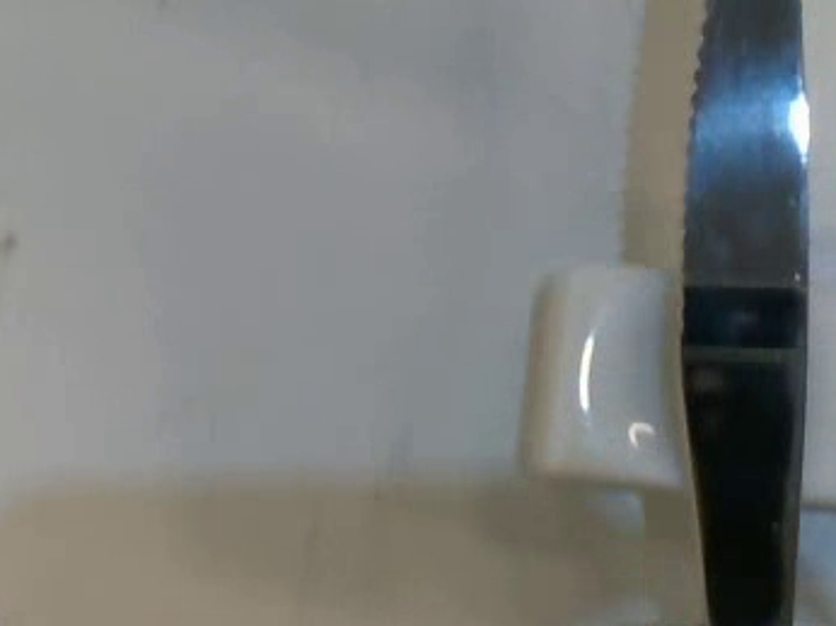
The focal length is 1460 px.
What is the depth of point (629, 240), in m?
0.222
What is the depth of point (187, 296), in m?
0.226
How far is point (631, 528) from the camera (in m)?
0.221
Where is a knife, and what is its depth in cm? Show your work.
Position in the image: (742, 242)
Endpoints: (682, 263), (808, 263)
Size in pixels = 808 - 682 = 126 px
Actual size: about 1.3 cm
Distance = focal length * actual size / size in pixels = 1460 * 1.3 / 126 = 15.1 cm
